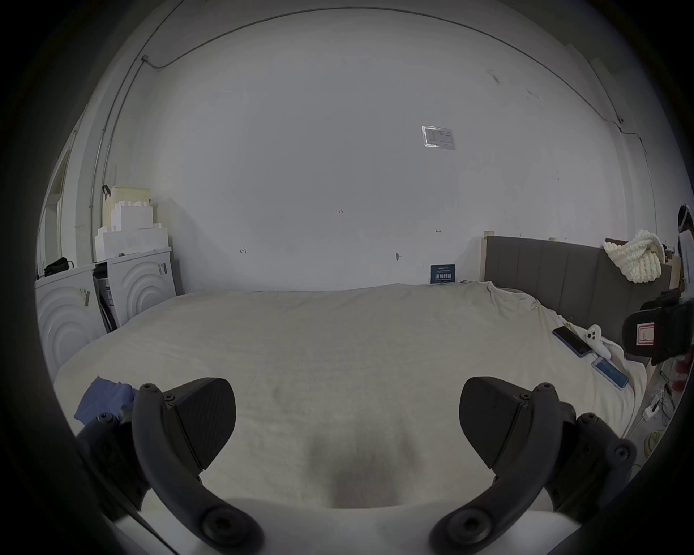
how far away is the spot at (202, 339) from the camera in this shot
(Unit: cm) about 57.1 cm
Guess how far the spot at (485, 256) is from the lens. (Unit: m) about 1.101 m
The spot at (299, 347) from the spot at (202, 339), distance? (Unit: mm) about 362 mm
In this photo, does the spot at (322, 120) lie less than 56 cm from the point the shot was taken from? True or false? false
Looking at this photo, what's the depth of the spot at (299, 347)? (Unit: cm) about 56.1 cm
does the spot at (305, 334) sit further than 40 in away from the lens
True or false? false
